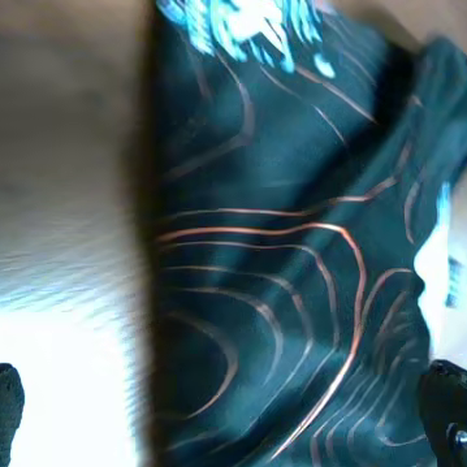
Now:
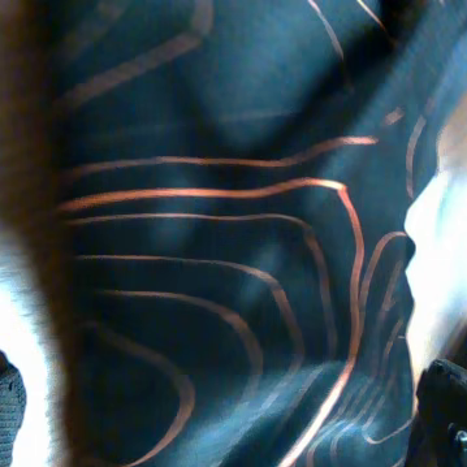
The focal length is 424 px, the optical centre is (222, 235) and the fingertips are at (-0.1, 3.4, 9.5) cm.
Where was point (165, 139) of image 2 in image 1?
[224, 198]
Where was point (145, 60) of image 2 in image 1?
[214, 152]
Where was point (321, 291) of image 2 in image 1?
[329, 300]
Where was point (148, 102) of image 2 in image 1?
[215, 176]
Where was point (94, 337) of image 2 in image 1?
[173, 319]
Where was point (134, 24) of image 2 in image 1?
[208, 130]
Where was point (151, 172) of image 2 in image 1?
[214, 217]
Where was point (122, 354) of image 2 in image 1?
[192, 328]
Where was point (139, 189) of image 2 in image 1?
[206, 227]
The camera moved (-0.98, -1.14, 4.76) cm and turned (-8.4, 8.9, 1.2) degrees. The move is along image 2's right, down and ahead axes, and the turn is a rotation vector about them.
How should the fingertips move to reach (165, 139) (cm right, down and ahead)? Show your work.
Match in image 1: (224, 198)
Lens distortion: small
Without the rotation = (224, 198) rotated by (8.4, -8.9, -1.2) degrees = (155, 134)
Shift in x = 155 − 165 = -10 px
Pixels from centre = 155 − 222 = -67 px
Depth = (focal length × move right − pixels from centre × move ahead) / shift = (424 × (-0.98) − (-67) × 4.76) / (-10) = (-415.52 − (-318.92)) / (-10) = -96.6 / (-10) = 9.7 cm
Right of the camera = (x − centre x) × depth / focal length = (165 − 222) × 9.7 / 424 = -1.3 cm
Down from the camera = (y − centre y) × depth / focal length = (139 − 235) × 9.7 / 424 = -2.2 cm
Offset = (right, down, depth) − fingertips = (-1.3, -2.2, 9.7) − (-0.1, 3.4, 9.5) = (-1.2, -5.6, 0.2) cm
Between the fingers? no
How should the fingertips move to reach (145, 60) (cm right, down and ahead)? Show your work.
Match in image 1: (214, 152)
Lens distortion: small, but there's too little parallax to triangulate reliably
Estimated depth ≈ 9.0 cm
Right of the camera = (x − centre x) × depth / focal length = (145 − 222) × 9.0 / 424 = -1.6 cm
Down from the camera = (y − centre y) × depth / focal length = (60 − 235) × 9.0 / 424 = -3.7 cm
Offset = (right, down, depth) − fingertips = (-1.6, -3.7, 9.0) − (-0.1, 3.4, 9.5) = (-1.5, -7.1, -0.5) cm
Between the fingers? no
